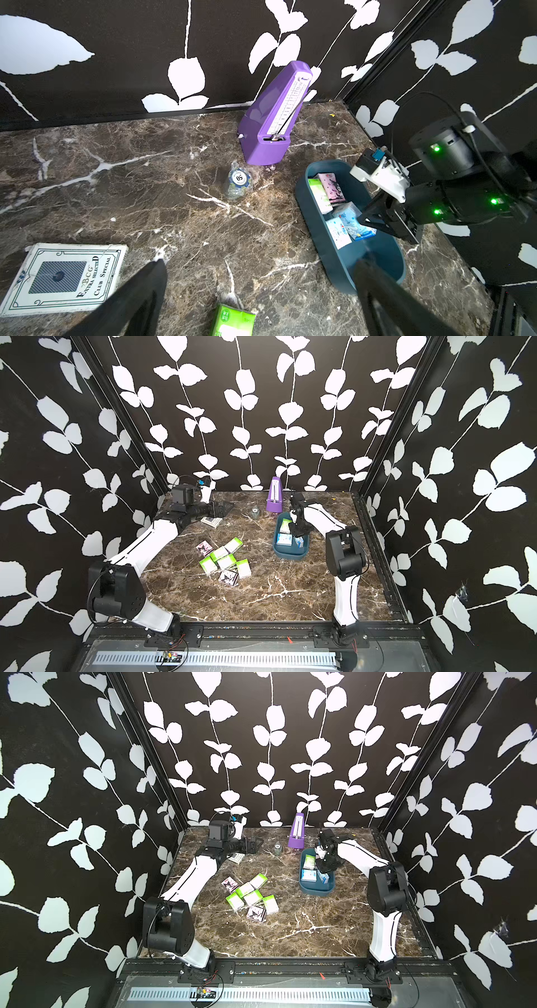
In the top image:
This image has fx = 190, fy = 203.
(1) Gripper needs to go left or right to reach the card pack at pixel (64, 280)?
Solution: left
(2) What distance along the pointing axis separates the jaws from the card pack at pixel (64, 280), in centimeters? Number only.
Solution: 7.1
